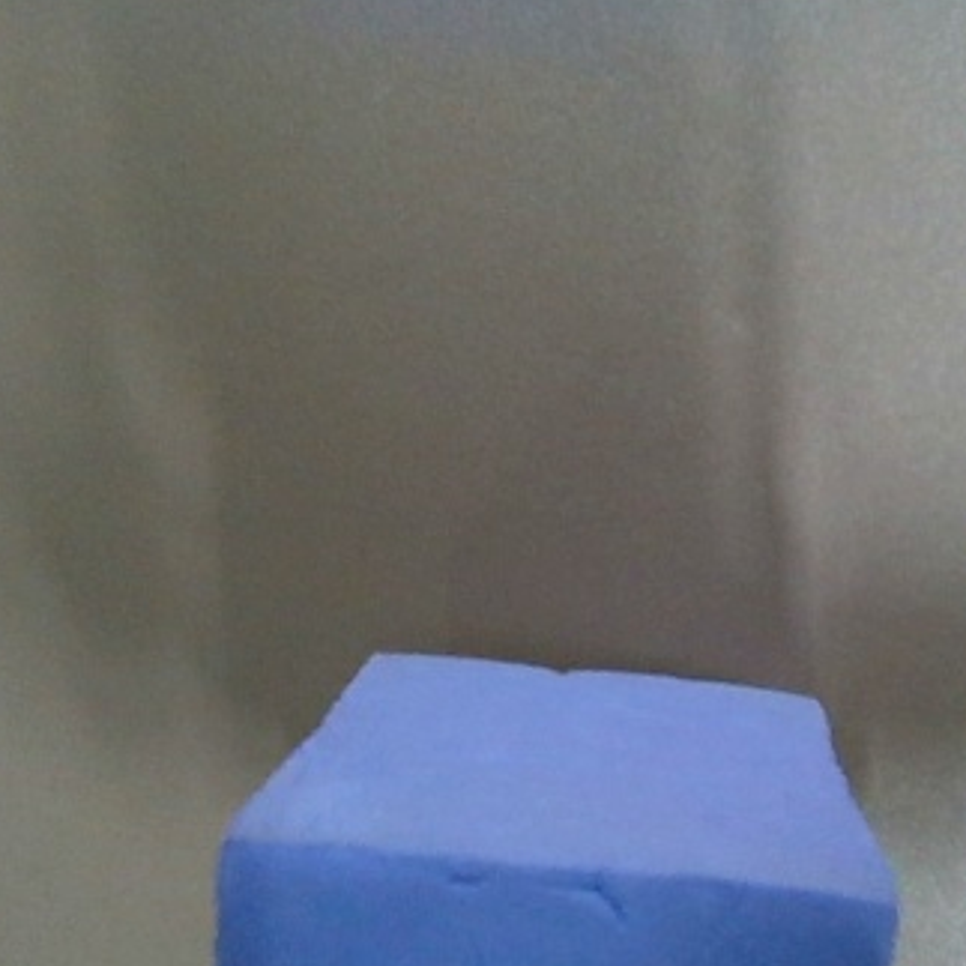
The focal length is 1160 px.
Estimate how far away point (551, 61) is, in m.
0.148
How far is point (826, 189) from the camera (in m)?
0.146
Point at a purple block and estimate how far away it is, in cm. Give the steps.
Pixel: (557, 925)
Endpoints: (219, 954), (889, 954)
Size in the image = 889 − 219 = 670 px
True size ≈ 6.0 cm
Depth = focal length × true size ÷ size in the image = 1160 × 6.0 ÷ 670 = 10.4 cm
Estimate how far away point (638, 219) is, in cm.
15.0
